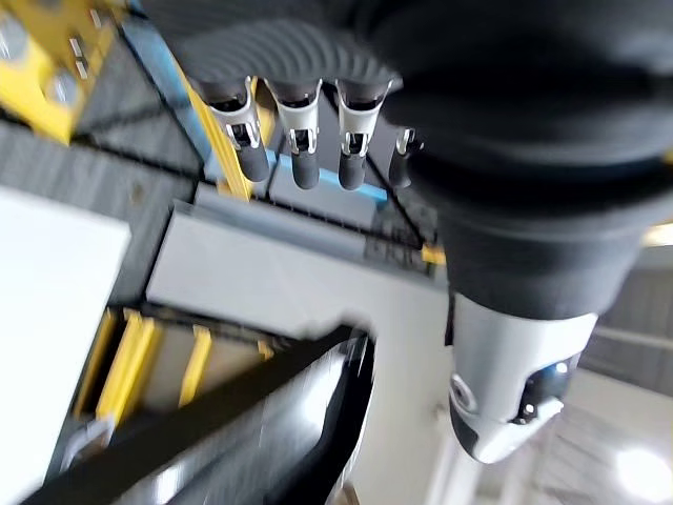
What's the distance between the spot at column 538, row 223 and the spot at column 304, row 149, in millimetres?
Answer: I get 136 mm.
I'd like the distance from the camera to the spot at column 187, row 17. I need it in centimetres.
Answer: Depth: 6.9 cm.
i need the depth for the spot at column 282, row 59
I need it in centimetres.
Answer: It's roughly 7.6 cm from the lens.
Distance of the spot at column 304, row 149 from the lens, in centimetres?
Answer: That's 17.3 cm.
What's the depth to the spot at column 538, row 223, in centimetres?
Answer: About 6.3 cm.
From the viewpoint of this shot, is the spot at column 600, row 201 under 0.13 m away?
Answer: Yep.
